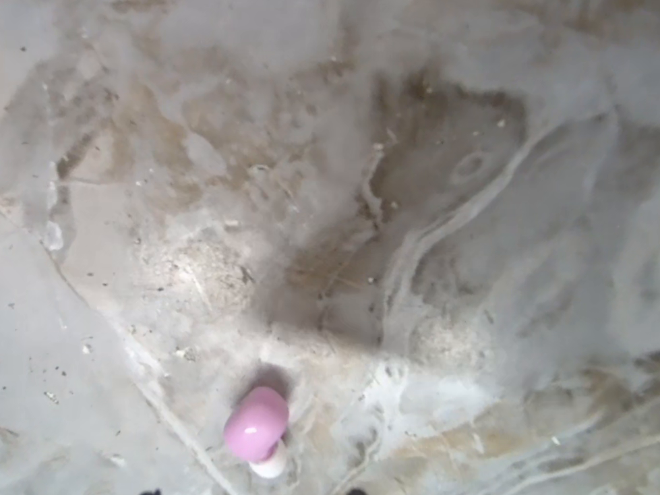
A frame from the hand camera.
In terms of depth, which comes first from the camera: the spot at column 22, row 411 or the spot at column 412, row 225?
The spot at column 412, row 225 is in front.
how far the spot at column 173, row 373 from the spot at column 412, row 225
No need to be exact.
The distance is about 83mm.
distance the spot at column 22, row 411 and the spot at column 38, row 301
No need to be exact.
Around 44mm.
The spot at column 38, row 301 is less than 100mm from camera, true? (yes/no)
no
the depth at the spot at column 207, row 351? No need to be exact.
Approximately 132mm.
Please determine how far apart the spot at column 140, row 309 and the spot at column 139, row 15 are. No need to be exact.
Estimated: 75mm.
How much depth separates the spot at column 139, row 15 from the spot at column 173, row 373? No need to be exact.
Around 30mm deeper.
